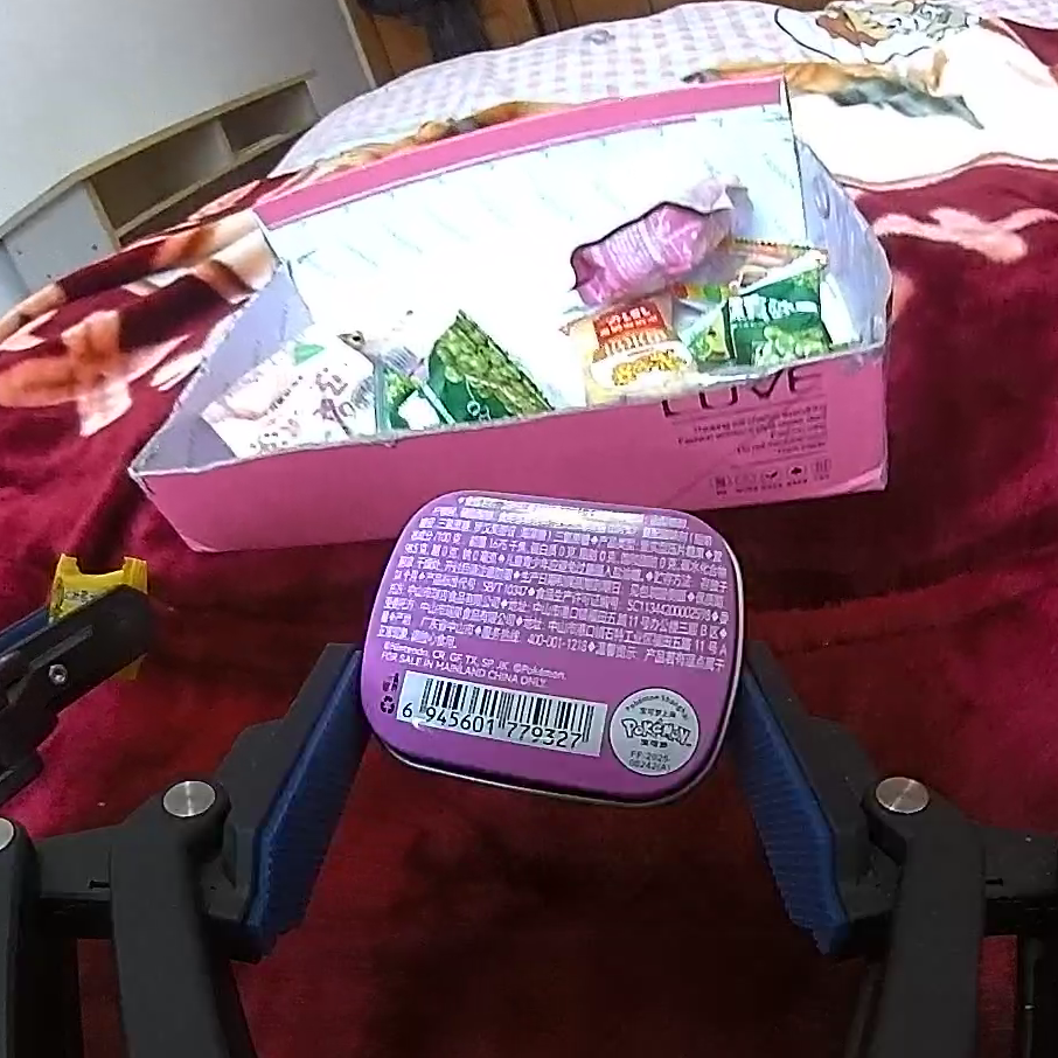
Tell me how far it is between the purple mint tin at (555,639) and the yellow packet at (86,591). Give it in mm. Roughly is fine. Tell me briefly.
About 141 mm apart.
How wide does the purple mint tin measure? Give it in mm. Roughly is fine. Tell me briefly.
Probably around 57 mm.
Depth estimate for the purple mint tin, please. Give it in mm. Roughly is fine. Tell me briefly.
Roughly 103 mm.
